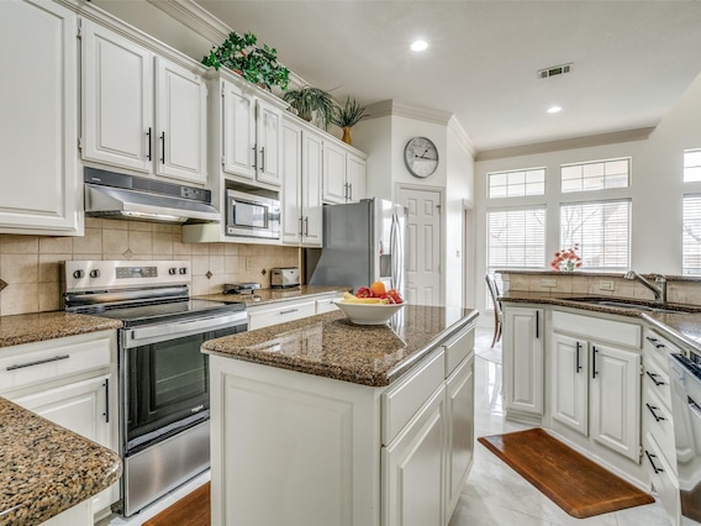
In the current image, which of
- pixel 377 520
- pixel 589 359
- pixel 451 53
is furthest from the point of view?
pixel 451 53

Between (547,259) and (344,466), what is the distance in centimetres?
597

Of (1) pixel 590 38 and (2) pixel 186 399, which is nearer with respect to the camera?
(2) pixel 186 399

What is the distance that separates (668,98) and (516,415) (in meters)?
4.17

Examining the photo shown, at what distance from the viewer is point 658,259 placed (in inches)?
212

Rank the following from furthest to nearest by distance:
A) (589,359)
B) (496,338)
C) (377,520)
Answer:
1. (496,338)
2. (589,359)
3. (377,520)

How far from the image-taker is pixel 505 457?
234 centimetres

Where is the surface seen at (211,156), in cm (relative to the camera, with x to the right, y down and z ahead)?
(-95, -73, 255)

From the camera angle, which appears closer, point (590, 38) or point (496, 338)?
point (590, 38)

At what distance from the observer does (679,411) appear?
55.0 inches

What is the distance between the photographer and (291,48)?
3286 mm

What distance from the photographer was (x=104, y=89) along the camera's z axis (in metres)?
1.92

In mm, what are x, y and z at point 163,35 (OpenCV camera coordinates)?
(-1286, -1561, 2554)

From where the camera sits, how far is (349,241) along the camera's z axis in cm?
366

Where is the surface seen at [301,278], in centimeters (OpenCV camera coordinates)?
(-51, 16, 392)

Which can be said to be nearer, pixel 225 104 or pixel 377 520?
pixel 377 520

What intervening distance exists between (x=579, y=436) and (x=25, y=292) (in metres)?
3.29

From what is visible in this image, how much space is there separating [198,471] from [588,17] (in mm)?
4128

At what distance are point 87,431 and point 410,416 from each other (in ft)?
4.65

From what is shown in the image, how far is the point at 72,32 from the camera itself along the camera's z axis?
70.1 inches

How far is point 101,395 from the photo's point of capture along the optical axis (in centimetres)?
165

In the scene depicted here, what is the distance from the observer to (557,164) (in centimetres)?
603

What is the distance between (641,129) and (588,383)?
15.6 feet
